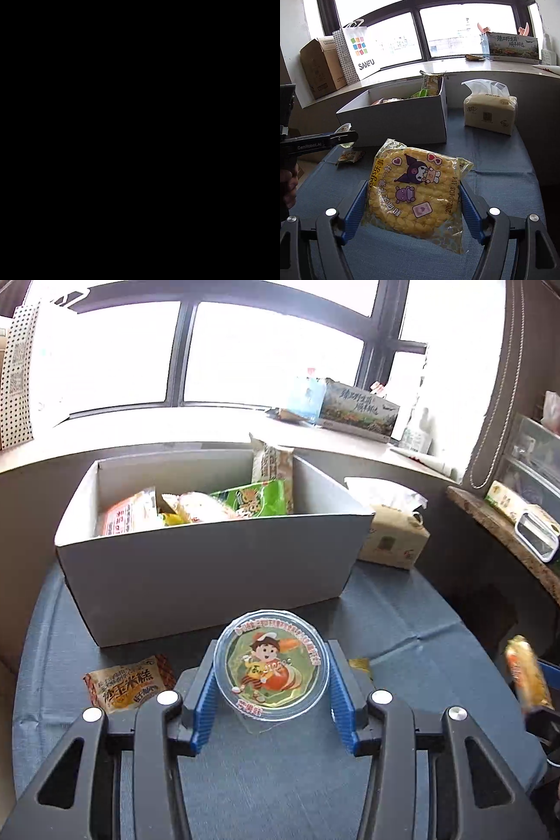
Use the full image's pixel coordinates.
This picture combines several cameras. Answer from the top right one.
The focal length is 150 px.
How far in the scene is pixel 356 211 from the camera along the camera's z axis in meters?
0.076

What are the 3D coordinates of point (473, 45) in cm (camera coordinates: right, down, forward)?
(37.3, -64.7, 80.5)

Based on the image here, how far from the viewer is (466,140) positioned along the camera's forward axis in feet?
1.125

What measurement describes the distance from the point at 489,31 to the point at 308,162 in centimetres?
153.5

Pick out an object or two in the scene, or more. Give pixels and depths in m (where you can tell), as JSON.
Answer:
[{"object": "paper bag", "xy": [359, 50], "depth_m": 0.799}, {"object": "printed carton", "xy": [513, 48], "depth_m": 0.524}, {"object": "round yellow corn cracker packet", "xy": [414, 205], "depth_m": 0.095}, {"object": "cardboard box", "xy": [321, 67], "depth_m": 0.673}, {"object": "cup", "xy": [343, 128]}]

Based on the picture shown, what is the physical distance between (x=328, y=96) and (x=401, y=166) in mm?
793

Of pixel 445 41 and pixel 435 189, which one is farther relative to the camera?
pixel 445 41

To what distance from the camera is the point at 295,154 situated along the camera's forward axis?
0.444 feet

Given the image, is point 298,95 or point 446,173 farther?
point 298,95

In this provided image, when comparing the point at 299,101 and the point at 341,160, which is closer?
the point at 341,160

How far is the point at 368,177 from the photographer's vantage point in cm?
30.3

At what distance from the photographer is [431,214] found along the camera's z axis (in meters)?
0.091

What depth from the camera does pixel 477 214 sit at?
69mm

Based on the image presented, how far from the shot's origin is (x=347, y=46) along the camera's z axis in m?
0.685

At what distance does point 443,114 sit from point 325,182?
338 millimetres

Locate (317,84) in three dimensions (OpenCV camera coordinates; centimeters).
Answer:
(-67.0, -37.8, 74.8)

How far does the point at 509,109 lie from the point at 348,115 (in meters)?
0.401

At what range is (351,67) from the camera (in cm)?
77.0
